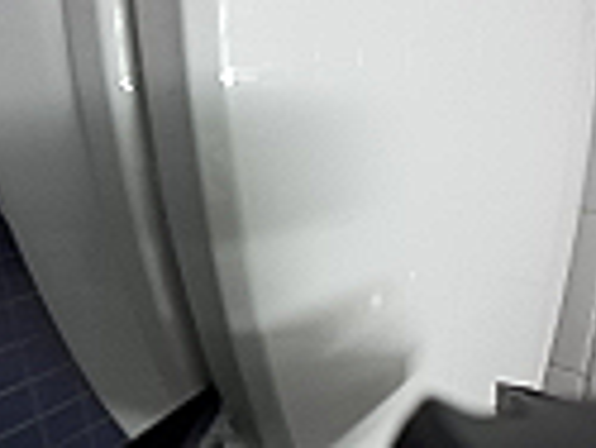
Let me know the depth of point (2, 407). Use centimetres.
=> Point (2, 407) sits about 47.7 centimetres away.
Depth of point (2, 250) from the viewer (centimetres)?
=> Approximately 46.3 centimetres.
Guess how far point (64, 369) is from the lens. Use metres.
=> 0.527 metres from the camera.
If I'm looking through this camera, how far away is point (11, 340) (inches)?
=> Point (11, 340) sits about 18.8 inches away.
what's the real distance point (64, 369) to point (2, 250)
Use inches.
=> Somewhere around 6.7 inches.
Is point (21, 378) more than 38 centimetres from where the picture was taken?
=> yes
